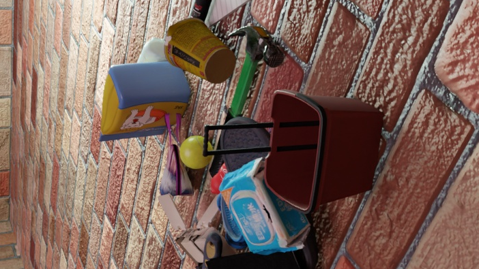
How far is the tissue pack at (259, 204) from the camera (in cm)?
90.6
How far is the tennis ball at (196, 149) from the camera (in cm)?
122.3
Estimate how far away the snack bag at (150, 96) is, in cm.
133.5
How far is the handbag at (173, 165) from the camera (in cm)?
129.3
